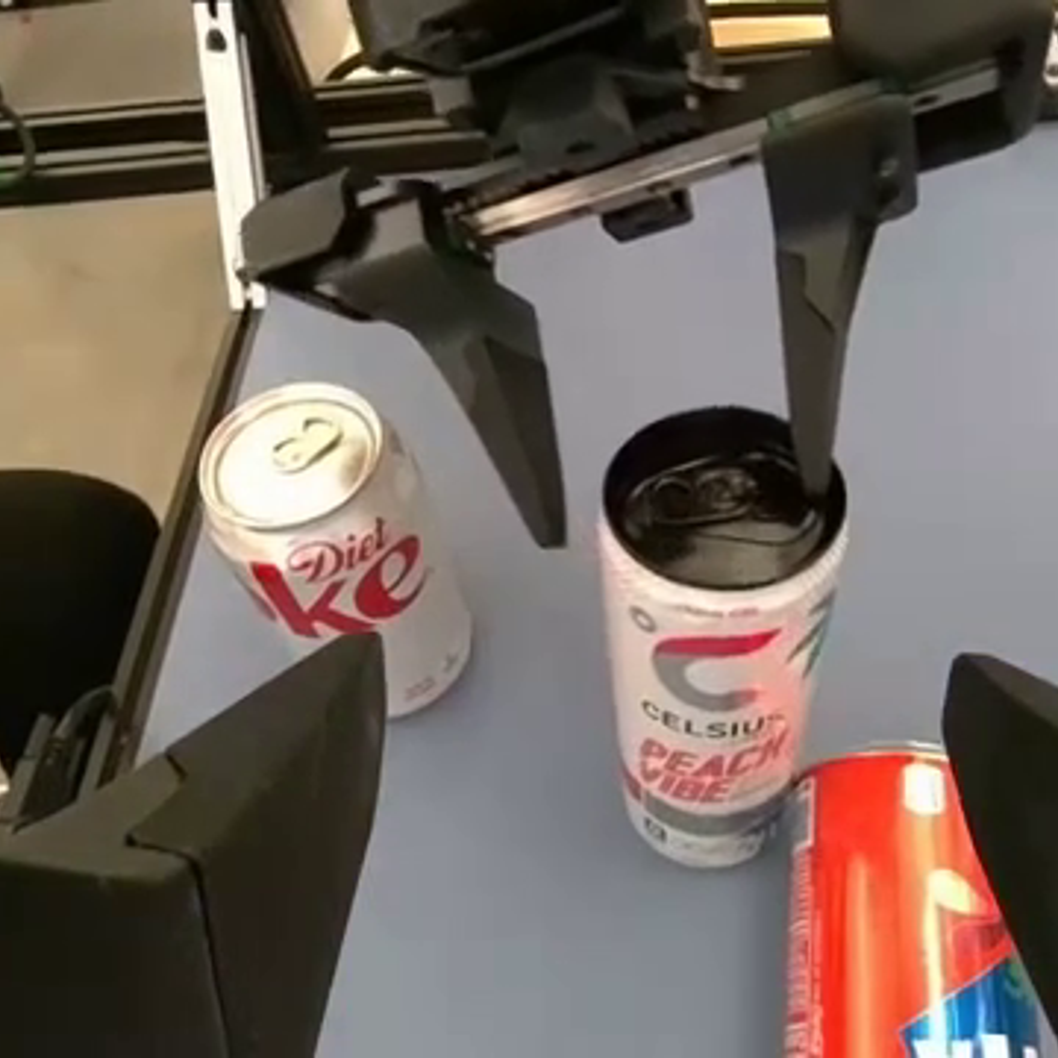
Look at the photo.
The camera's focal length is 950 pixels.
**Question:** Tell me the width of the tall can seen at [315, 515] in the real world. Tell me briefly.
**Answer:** About 61 mm, judging by the image.

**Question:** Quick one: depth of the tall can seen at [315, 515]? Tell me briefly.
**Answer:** Close to 272 mm.

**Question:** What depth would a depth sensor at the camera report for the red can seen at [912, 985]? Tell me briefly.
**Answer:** The camera is 243 mm from the red can seen at [912, 985].

